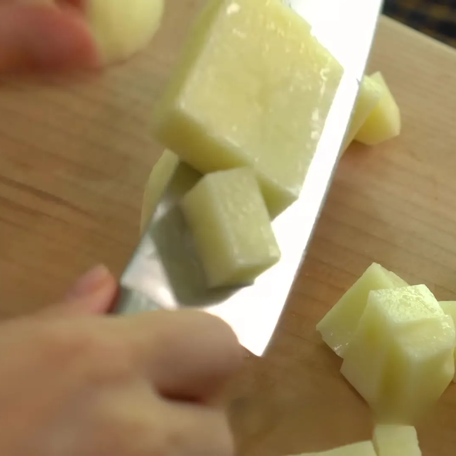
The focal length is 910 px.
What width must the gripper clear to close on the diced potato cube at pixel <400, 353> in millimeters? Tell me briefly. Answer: 25 millimetres or so.
